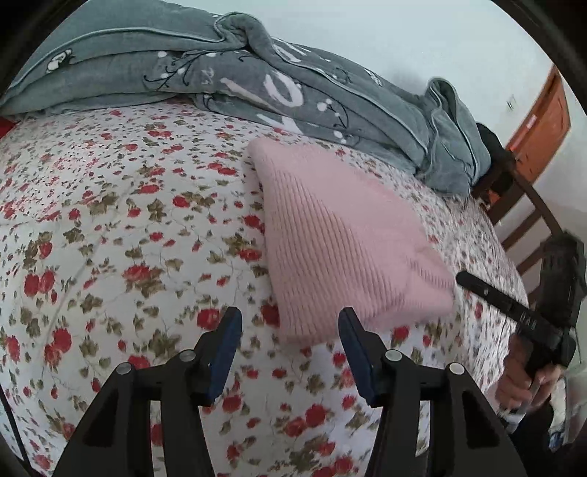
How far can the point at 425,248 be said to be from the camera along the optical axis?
20.7 cm

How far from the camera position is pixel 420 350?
0.199 metres

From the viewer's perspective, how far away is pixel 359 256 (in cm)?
15.0

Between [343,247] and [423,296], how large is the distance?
0.082 meters

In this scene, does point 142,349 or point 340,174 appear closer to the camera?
point 142,349

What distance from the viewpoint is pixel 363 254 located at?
150 mm

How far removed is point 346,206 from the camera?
193 mm

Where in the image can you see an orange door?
[542, 124]

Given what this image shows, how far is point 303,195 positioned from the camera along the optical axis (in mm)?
182

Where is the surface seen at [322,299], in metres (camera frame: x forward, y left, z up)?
(0.143, -0.021, -0.029)

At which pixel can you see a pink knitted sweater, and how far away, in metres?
[341,237], 0.156 metres

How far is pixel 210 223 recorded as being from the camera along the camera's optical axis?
0.205m

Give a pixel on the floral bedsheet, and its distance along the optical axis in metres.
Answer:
(110, 220), 0.161 metres

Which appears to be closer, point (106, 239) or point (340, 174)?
point (106, 239)

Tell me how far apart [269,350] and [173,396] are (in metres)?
0.105

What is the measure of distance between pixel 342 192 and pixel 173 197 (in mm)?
174

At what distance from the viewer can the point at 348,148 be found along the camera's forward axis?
0.476 meters

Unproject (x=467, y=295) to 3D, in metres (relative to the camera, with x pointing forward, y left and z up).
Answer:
(0.292, -0.299, -0.068)

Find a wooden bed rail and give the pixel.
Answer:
(527, 227)

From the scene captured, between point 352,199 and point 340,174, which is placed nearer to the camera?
point 352,199

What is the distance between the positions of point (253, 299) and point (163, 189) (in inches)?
6.14

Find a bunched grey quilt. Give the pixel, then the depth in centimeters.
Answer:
[257,81], 33.3 centimeters
